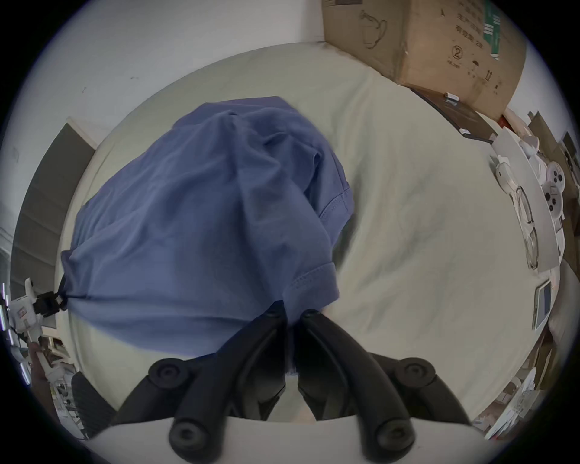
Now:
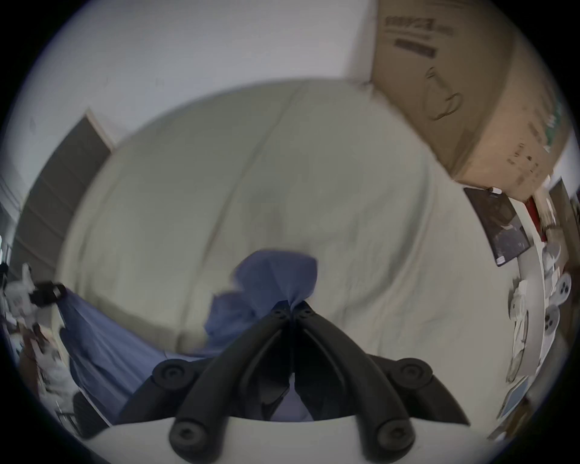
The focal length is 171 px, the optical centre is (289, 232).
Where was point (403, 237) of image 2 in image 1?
[340, 105]
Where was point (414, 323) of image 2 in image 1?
[367, 153]
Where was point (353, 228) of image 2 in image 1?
[294, 105]
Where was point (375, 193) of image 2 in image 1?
[314, 88]
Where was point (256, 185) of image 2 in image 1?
[219, 104]
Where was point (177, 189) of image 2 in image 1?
[157, 130]
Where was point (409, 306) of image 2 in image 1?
[357, 141]
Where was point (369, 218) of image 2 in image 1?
[308, 99]
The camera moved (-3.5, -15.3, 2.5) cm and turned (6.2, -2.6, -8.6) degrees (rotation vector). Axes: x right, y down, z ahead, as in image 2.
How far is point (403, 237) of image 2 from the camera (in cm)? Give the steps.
Match in image 1: (340, 105)
Lens distortion: too large to triangulate
Estimated depth ~ 18.4 cm
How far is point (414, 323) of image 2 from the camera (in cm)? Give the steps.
Match in image 1: (367, 153)
Lens distortion: too large to triangulate
Estimated depth ~ 13.7 cm
